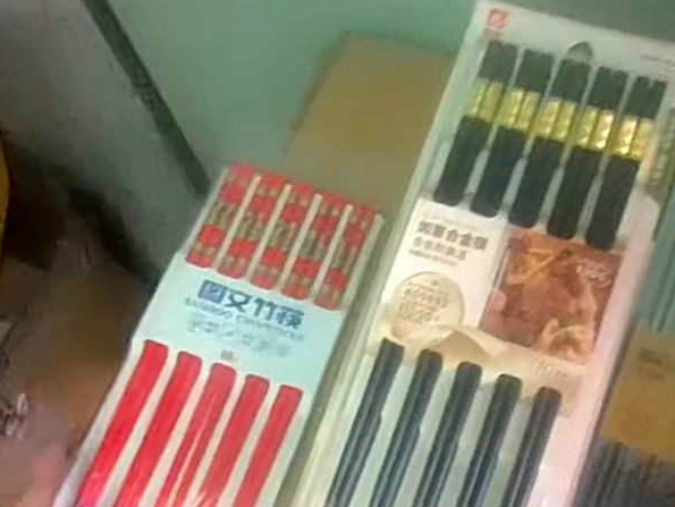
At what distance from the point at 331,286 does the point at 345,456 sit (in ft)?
0.49

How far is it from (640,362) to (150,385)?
26.8cm

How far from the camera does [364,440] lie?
309mm

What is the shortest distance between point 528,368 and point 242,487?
0.18 metres

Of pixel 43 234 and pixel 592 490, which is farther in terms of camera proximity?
pixel 43 234

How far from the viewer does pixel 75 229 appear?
0.94 m

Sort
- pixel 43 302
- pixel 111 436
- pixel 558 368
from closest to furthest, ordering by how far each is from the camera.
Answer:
pixel 558 368 < pixel 111 436 < pixel 43 302

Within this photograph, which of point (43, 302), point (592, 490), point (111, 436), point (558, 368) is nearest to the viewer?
point (558, 368)

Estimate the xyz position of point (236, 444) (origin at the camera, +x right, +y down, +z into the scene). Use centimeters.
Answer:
(-5.5, 10.7, 40.6)

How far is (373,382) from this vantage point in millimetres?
315

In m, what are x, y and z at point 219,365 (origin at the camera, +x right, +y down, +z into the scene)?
(-0.065, 0.065, 0.421)

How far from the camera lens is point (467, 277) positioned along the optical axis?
1.038ft

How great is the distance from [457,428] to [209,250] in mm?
214

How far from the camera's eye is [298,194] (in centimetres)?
47.6

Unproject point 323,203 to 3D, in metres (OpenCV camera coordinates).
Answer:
(-0.006, -0.030, 0.473)

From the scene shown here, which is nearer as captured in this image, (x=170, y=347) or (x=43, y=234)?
(x=170, y=347)

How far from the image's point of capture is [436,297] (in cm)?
31.7

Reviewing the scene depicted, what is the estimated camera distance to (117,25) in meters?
0.72

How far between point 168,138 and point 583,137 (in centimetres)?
56.9

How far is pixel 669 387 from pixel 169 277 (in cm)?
28.9

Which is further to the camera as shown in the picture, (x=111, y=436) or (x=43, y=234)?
(x=43, y=234)

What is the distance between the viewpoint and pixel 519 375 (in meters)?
0.30

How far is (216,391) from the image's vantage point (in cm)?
41.7
